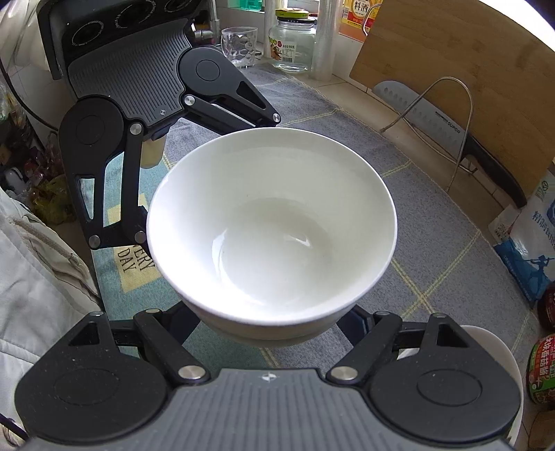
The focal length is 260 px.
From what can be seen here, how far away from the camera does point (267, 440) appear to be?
0.035m

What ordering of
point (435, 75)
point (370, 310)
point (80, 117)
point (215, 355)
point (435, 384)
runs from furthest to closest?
1. point (435, 75)
2. point (370, 310)
3. point (215, 355)
4. point (80, 117)
5. point (435, 384)

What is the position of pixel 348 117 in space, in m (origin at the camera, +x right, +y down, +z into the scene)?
(0.133, -0.199, 0.383)

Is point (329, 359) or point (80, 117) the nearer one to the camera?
point (80, 117)

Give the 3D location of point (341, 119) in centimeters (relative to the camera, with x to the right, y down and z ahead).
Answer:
(11.9, -19.1, 37.9)

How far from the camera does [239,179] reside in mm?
137

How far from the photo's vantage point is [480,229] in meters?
0.274

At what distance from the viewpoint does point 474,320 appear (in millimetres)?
206

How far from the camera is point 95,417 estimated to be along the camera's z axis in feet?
0.110

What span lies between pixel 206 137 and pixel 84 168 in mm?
255

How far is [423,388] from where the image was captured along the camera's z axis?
44mm

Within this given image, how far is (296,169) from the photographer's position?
136 millimetres

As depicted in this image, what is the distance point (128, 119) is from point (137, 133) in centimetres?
1.1

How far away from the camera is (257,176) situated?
13.9 cm

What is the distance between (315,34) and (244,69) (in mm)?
176

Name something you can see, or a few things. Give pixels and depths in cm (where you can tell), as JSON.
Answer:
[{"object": "cleaver", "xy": [441, 121], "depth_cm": 28.1}, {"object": "glass jar", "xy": [292, 38]}, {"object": "glass mug", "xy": [239, 44]}, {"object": "wooden cutting board", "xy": [451, 58], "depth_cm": 23.1}]

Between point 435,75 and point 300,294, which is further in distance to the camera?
point 435,75

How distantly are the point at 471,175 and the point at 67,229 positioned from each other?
70.10 inches
